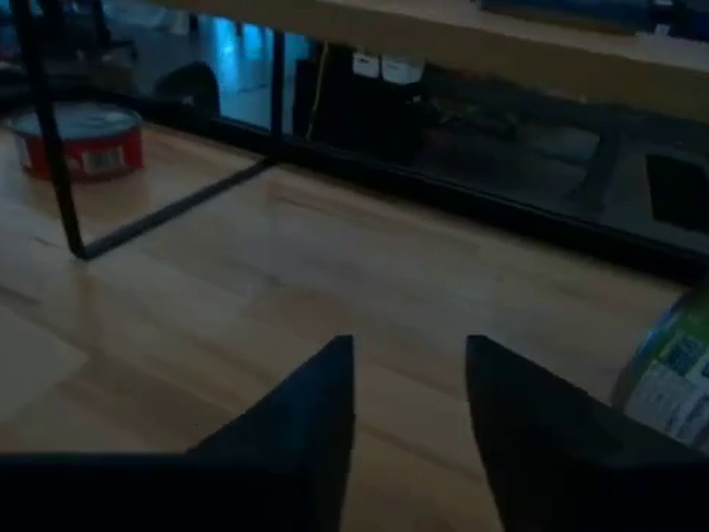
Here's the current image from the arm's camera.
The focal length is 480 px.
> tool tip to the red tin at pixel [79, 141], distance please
12.7 inches
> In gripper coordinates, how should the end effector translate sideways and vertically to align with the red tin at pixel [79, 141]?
left: 8.3 inches; up: 0.9 inches
